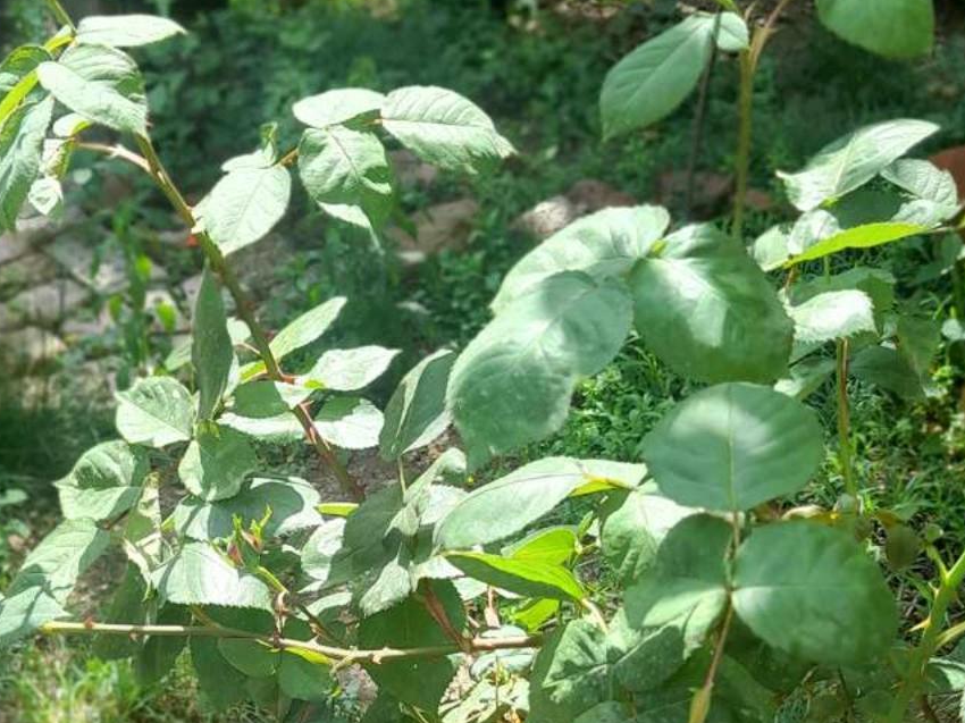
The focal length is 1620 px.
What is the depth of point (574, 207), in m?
2.965
